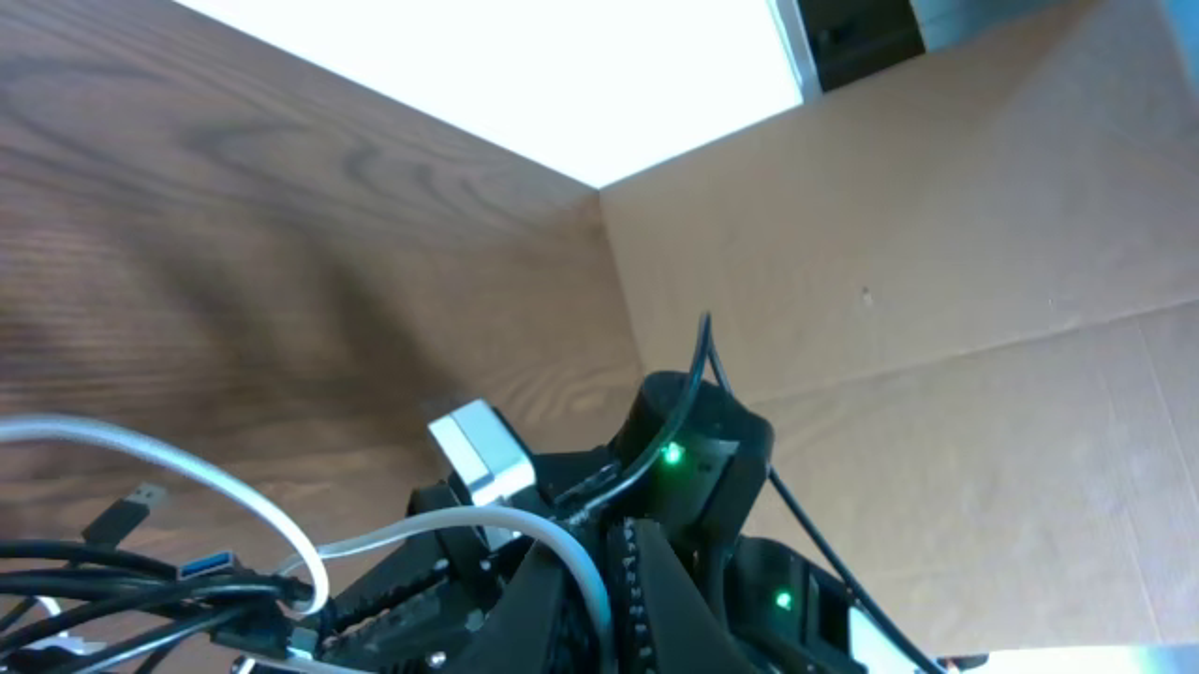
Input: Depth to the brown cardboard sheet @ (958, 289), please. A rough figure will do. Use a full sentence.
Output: The brown cardboard sheet @ (958, 289) lies at roughly 821 millimeters from the camera.
